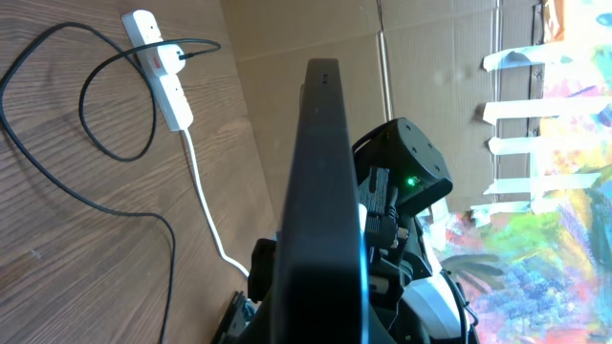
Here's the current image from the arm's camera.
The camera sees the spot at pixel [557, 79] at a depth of 84.2 centimetres.
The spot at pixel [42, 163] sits 34.4 centimetres from the camera.
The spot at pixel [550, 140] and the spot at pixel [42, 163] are 115.6 centimetres apart.
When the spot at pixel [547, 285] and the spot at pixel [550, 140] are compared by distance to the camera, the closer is the spot at pixel [550, 140].
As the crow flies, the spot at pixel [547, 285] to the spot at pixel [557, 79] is 71.0 centimetres.
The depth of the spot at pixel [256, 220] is 93.7 centimetres.
